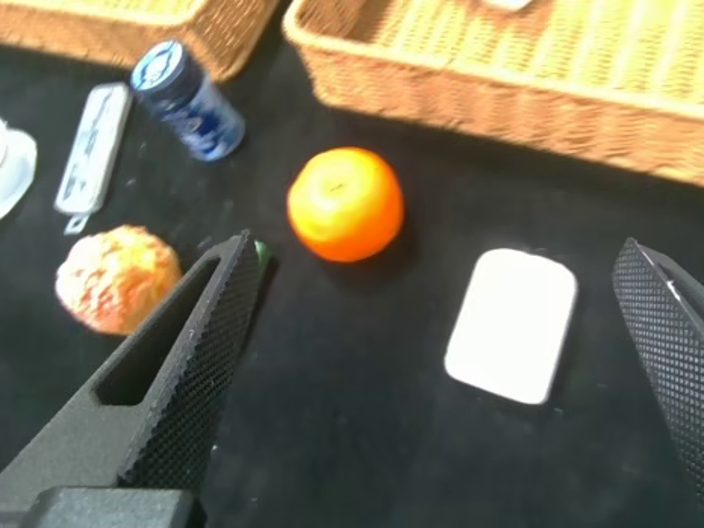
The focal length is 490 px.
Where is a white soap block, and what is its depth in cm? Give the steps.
Location: (504, 347)
Edges: (492, 391), (531, 256)
Size in the image = sqrt((531 - 492)^2 + (391 - 256)^2) = 141 px
Physical size: about 8.7 cm
Distance from the camera = focal length * physical size / size in the image = 490 * 8.7 / 141 = 30.2 cm
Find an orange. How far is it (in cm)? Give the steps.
Location: (344, 194)
Edges: (321, 155), (371, 255)
Size in the image = sqrt((371 - 321)^2 + (255 - 155)^2) = 112 px
Physical size: about 7.3 cm
Distance from the camera = focal length * physical size / size in the image = 490 * 7.3 / 112 = 31.9 cm
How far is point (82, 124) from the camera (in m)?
0.44
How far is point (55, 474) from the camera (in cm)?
6.7
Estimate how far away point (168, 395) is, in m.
0.08
